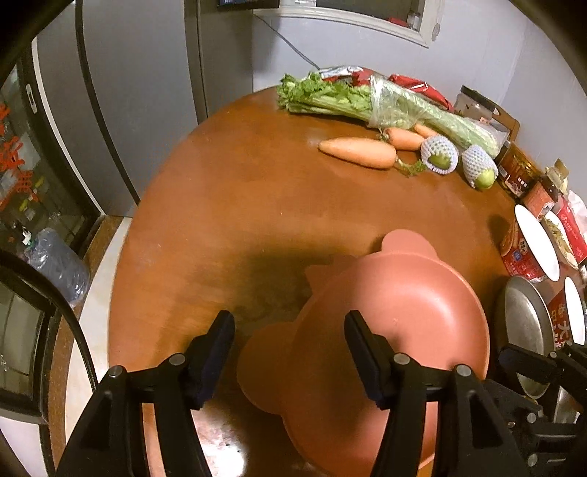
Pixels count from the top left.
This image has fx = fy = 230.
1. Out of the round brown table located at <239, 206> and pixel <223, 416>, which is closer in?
pixel <223, 416>
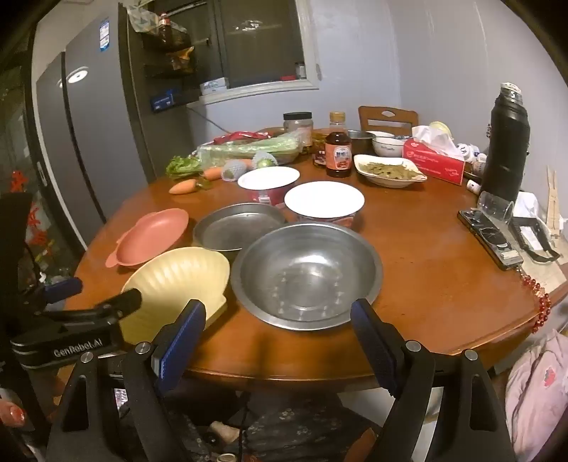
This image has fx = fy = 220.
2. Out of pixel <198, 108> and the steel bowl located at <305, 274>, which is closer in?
the steel bowl located at <305, 274>
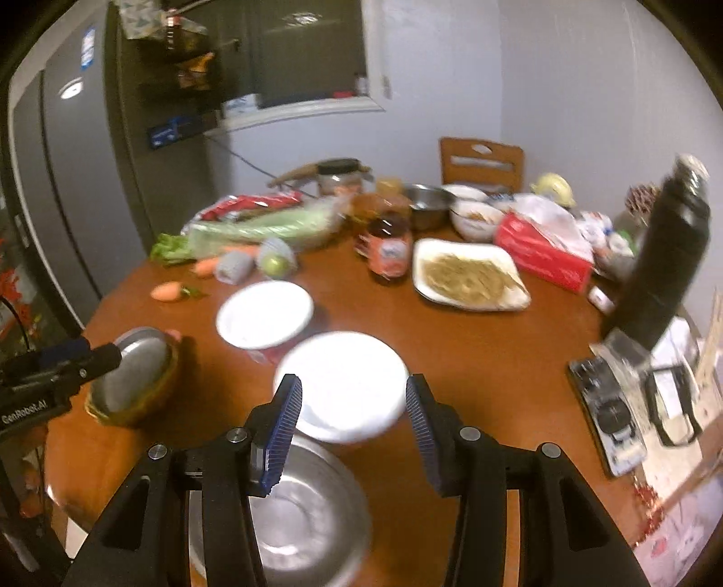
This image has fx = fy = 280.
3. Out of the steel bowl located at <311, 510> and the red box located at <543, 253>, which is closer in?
the steel bowl
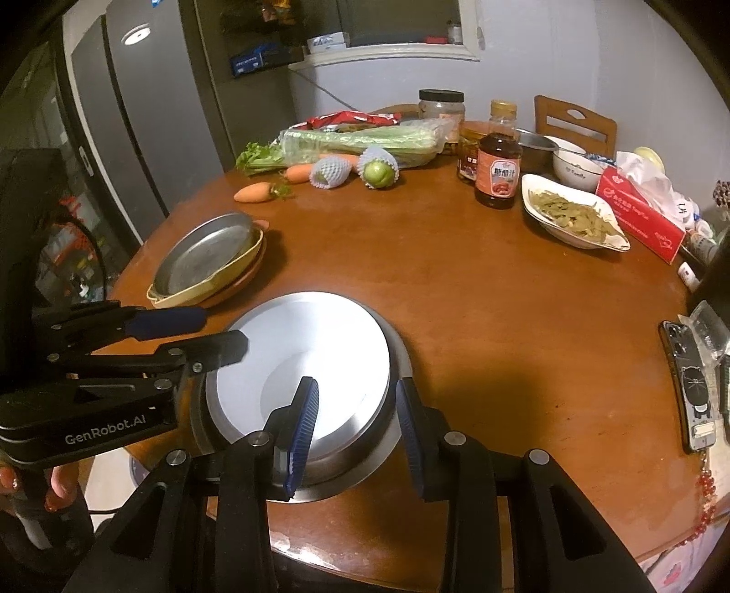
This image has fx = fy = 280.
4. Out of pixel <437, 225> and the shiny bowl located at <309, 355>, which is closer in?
the shiny bowl located at <309, 355>
